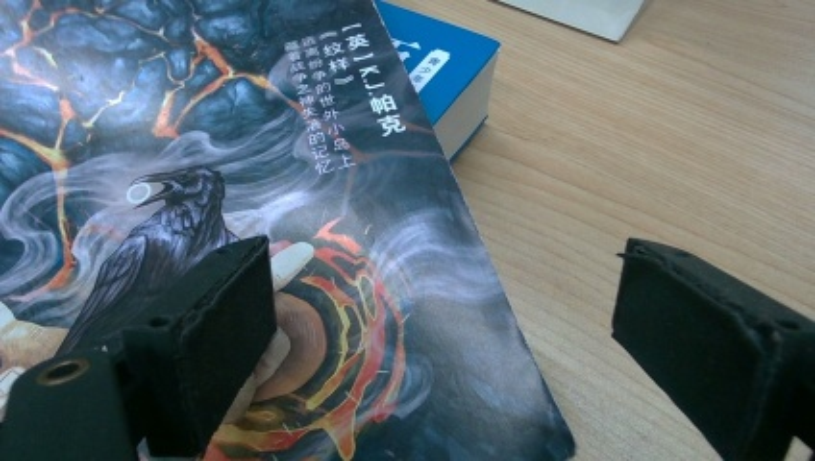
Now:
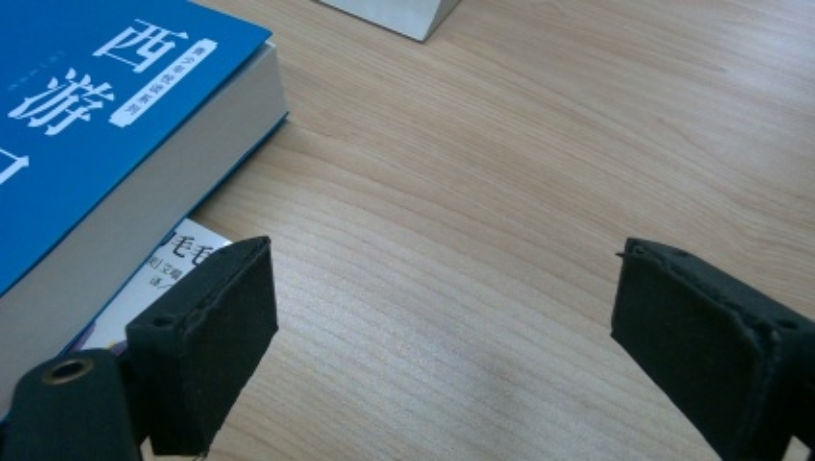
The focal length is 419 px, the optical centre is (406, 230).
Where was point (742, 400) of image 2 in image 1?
on the gripper
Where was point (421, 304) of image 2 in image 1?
hidden
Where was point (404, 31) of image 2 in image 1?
[597, 32]
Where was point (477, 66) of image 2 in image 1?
[681, 67]
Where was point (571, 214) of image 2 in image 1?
out of view
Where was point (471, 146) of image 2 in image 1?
[683, 155]
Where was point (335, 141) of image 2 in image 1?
[535, 146]
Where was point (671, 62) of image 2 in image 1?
out of view
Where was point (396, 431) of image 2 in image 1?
out of view
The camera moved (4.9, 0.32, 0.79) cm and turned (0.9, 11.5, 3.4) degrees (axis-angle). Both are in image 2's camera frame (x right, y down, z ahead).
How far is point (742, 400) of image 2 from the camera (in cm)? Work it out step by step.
In image 1: it moves with the camera, so can't triangulate
Depth ≈ 6.3 cm
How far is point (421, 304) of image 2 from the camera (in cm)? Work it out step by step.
In image 1: hidden, so can't triangulate
Depth ≈ 15.3 cm
